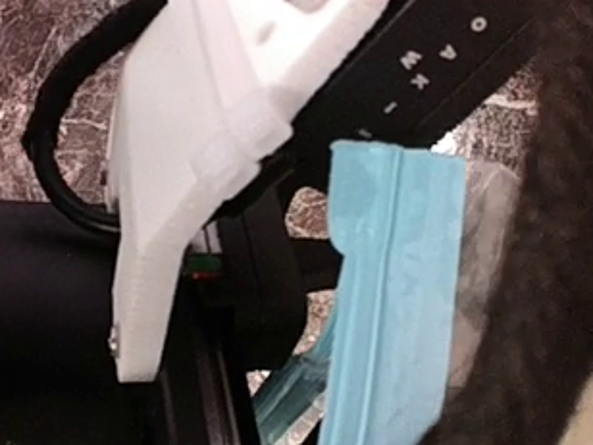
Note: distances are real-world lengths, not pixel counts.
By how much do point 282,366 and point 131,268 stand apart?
37 millimetres

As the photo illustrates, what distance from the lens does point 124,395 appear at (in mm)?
110

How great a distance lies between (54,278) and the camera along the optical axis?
0.11 m

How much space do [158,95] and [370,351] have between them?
0.144 feet

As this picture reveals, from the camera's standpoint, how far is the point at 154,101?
88 millimetres

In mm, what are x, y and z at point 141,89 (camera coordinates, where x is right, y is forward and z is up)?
(-22, 91, 19)

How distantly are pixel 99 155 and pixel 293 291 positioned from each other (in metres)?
0.29

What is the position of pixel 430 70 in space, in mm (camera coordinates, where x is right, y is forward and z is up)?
(16, 77, 18)

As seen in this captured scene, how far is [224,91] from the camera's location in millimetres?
77

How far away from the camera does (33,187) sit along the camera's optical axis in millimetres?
404

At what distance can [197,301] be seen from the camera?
10.7cm

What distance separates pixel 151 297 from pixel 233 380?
2.1 centimetres

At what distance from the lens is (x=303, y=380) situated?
11.4cm

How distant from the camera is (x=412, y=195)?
0.08 meters

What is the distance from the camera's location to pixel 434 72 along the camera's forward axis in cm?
7.7

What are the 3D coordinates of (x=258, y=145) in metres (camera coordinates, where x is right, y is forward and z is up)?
(-0.004, 0.076, 0.009)

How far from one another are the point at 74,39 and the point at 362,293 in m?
0.39
